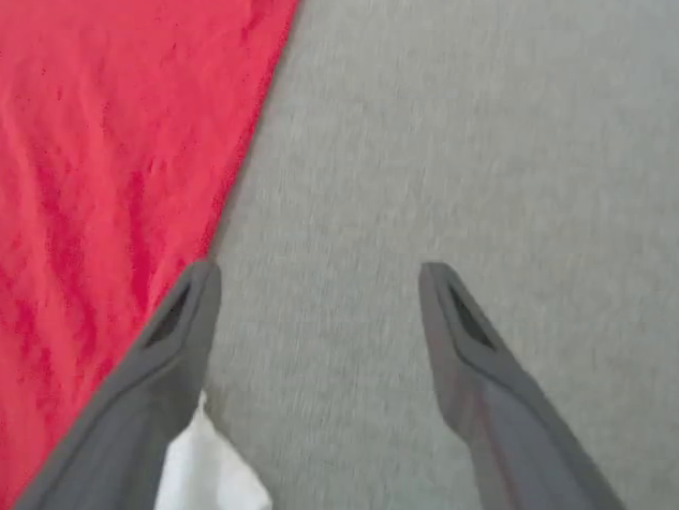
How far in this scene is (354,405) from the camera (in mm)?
209

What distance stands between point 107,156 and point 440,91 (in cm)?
17.2

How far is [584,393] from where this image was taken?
0.677ft

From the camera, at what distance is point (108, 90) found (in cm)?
28.2

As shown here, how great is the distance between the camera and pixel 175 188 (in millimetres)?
249

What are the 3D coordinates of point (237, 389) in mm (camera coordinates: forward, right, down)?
(215, -41, 53)

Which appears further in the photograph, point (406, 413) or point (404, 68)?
point (404, 68)

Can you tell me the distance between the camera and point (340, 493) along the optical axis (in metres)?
0.201

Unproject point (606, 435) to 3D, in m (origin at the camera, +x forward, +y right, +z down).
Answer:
(0.201, 0.096, 0.065)

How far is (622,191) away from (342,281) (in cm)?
13.1

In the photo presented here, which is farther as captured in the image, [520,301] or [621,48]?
[621,48]

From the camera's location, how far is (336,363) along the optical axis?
0.215 metres

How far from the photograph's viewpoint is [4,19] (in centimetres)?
32.1

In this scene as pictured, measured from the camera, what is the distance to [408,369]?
0.696 ft

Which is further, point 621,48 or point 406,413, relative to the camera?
point 621,48

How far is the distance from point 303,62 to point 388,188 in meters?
0.094

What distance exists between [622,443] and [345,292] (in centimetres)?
11.5

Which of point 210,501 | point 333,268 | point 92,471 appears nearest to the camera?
point 92,471

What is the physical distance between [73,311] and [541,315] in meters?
0.196

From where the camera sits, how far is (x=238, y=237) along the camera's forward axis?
0.238 metres

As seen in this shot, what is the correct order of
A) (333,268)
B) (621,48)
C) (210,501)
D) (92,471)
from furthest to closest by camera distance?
(621,48), (333,268), (210,501), (92,471)

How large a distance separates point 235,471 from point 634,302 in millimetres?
169

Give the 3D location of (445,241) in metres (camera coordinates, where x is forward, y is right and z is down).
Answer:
(0.232, 0.045, -0.006)
